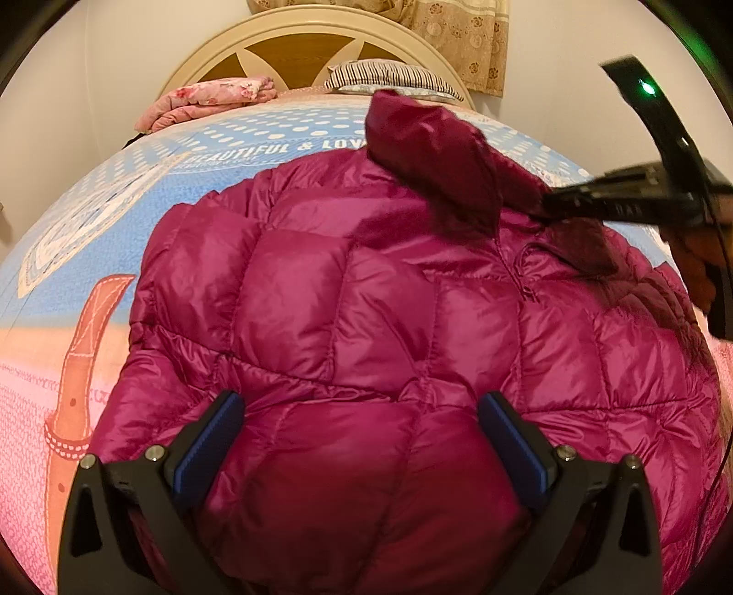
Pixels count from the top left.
distance from camera to the point at <204, 445> ... 3 in
lens-to-point at <541, 322> distance ... 5 in
depth of the point at <299, 194> ... 6 in
depth at the point at <242, 344> ... 4 in
the point at <155, 181> z distance from camera ... 11 in
depth to the point at <199, 434> ... 3 in
the point at <242, 344> distance from the point at <155, 181> ... 14 in
sensor-to-point at <355, 484> distance ... 3 in
